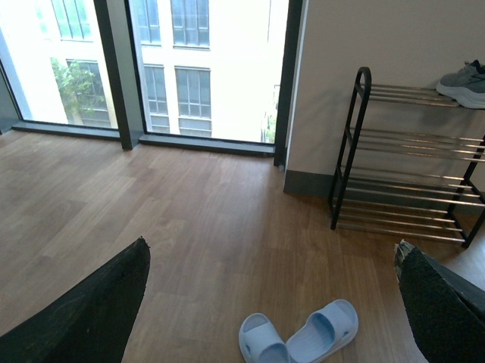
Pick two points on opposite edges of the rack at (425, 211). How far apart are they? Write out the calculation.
Real size ≈ 47.3 cm
Edge pixels: (340, 146), (476, 166)
Size in the image = √((476 − 340)² + (166 − 146)²) = 137 px
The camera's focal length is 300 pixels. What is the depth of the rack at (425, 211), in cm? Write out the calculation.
Distance = focal length × real size / size in the image = 300 × 47.3 / 137 = 103.6 cm
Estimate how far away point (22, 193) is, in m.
1.16
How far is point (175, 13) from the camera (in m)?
1.42
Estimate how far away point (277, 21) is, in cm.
136.2
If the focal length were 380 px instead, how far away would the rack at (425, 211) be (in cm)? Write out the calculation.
Distance = focal length × real size / size in the image = 380 × 47.3 / 137 = 131.2 cm
